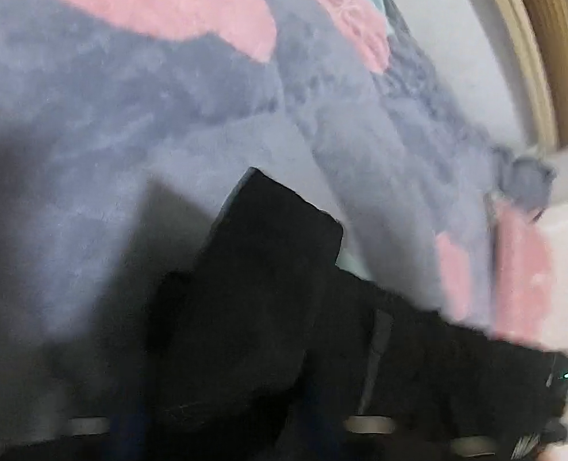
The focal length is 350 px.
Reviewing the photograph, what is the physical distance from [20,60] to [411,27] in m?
0.708

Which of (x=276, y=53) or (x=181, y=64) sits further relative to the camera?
(x=276, y=53)

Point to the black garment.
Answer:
(439, 377)

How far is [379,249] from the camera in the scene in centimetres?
30.5

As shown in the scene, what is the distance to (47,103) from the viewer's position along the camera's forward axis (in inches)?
4.32

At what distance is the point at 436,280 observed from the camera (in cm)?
42.6

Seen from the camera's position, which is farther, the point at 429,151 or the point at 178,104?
the point at 429,151

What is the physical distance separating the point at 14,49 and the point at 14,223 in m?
0.074

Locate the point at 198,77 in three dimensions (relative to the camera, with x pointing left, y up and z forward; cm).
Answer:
(4.4, 8.4, 17.6)

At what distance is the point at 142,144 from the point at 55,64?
0.055m

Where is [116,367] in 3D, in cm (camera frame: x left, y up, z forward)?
(6.2, -5.1, 11.5)

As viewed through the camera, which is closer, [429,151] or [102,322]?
[102,322]

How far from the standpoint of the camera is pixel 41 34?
10.8 cm

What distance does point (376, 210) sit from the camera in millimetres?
319

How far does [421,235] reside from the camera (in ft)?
1.338

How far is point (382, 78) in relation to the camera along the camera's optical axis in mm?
439

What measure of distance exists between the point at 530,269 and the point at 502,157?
0.335 m

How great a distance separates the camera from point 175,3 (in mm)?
171
